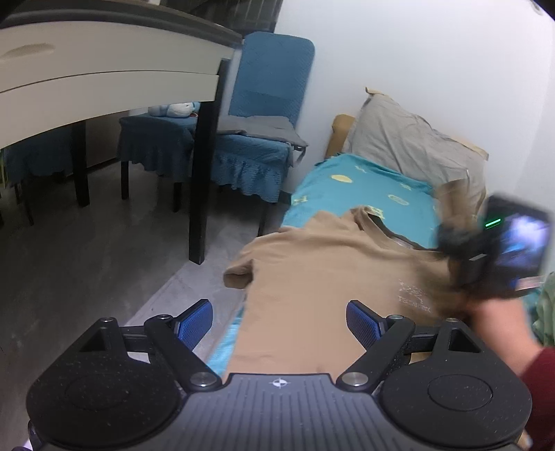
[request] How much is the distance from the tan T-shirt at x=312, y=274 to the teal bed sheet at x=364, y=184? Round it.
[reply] 55 centimetres.
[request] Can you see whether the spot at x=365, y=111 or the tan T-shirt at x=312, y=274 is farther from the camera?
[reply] The spot at x=365, y=111.
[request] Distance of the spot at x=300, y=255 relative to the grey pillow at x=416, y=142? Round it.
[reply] 87 centimetres.
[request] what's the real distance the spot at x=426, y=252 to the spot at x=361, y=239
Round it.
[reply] 16 centimetres.
